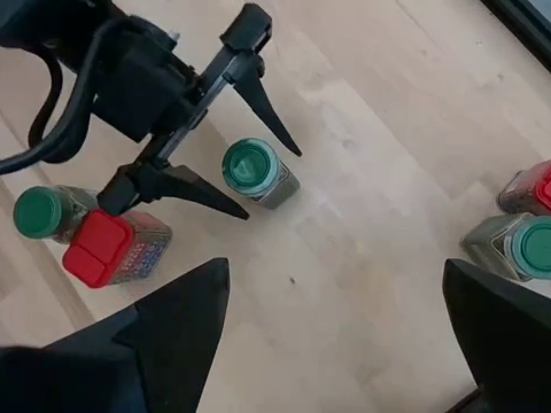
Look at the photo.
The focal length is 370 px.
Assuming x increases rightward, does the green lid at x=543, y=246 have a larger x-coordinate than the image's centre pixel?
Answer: yes
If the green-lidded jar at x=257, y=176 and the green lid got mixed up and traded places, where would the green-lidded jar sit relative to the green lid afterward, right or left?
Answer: right
